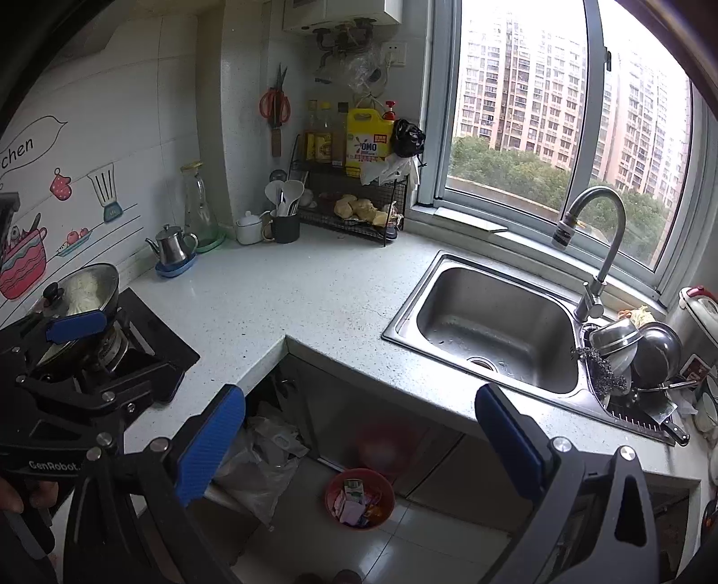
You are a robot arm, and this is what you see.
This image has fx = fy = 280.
How far is the crumpled plastic bag @ (263, 467) from me, looking through this camera? Reply in plain English.
Answer: Around 793 mm.
Estimate the camera's range to the worktop @ (287, 292). Reply in plain English.
Answer: The depth is 595 mm.
What's the depth of the sink @ (494, 324) in this frame? Reply in plain English.
Answer: Looks like 777 mm.
Report the depth value at the point at (367, 518). Reply in plain English.
Answer: Approximately 744 mm.
Which is closer: the point at (413, 80), the red bin @ (359, 497)? Reply in plain English.
Answer: That would be the point at (413, 80).
